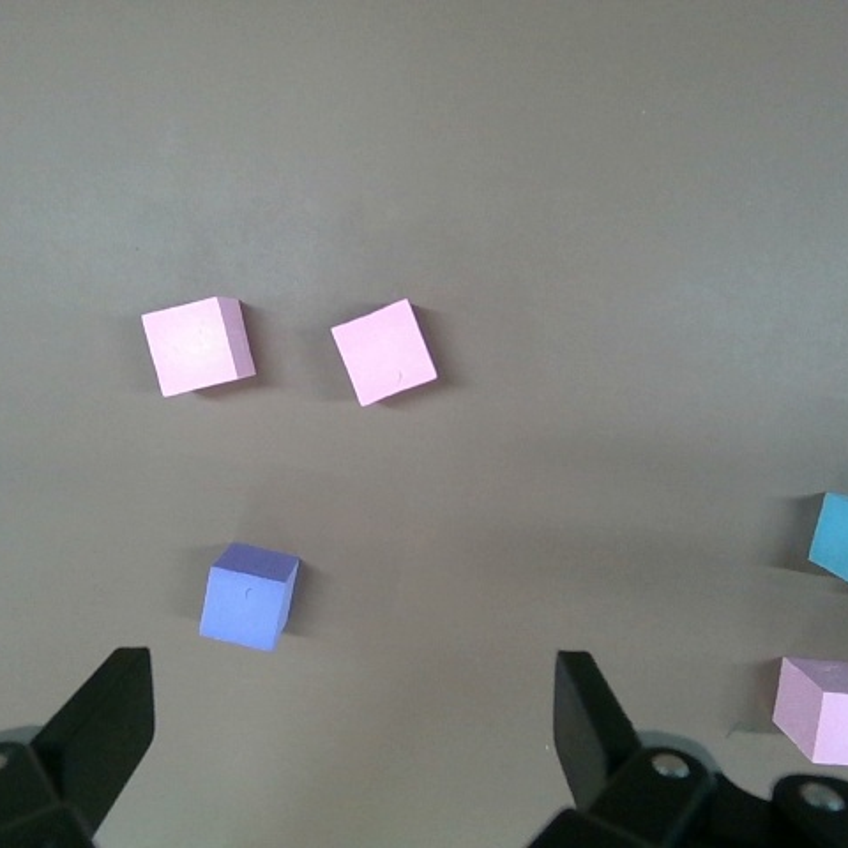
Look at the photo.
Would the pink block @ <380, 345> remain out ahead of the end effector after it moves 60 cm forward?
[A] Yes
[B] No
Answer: B
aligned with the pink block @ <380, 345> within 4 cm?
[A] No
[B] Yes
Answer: A
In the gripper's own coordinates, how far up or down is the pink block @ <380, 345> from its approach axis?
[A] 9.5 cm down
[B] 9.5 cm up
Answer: B
